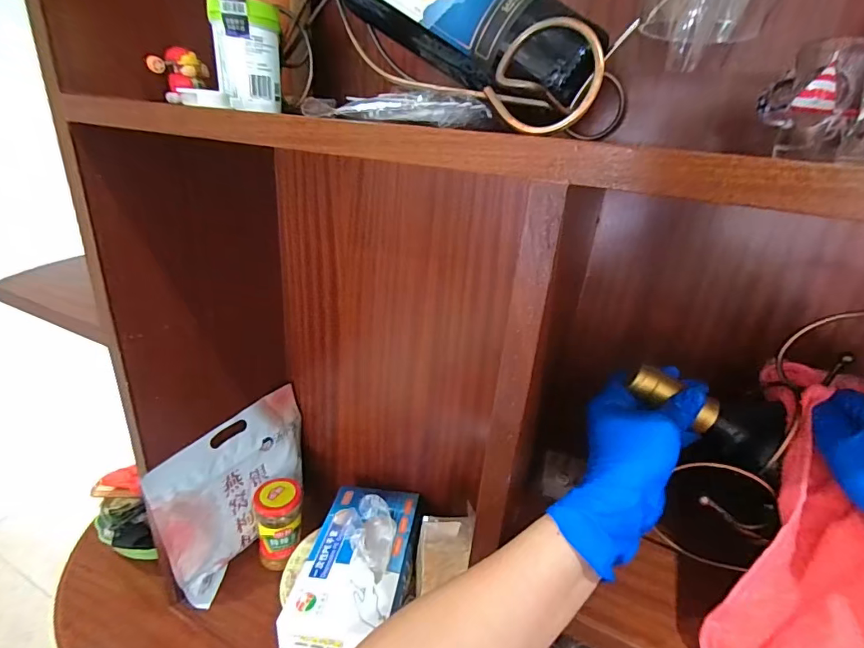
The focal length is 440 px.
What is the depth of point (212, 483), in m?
0.61
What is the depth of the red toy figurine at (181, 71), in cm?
40.7
